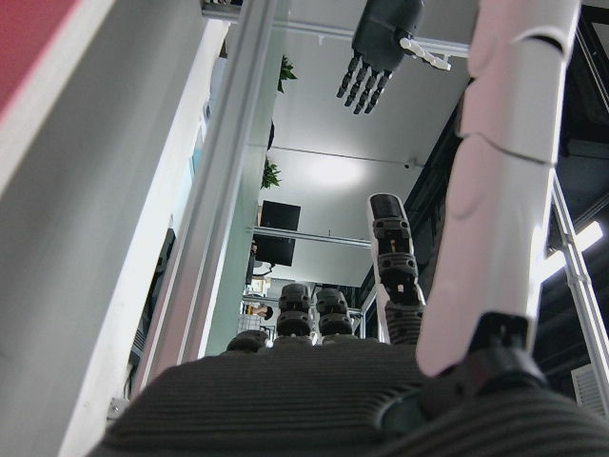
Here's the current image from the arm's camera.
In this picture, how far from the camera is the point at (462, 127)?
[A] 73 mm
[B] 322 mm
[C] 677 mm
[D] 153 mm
D
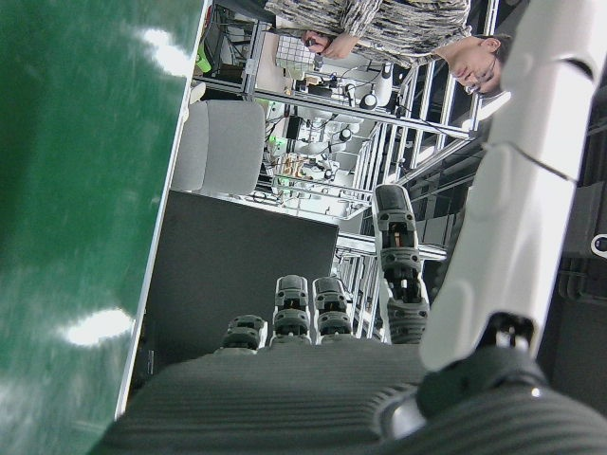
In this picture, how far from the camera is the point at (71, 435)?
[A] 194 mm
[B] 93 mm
A
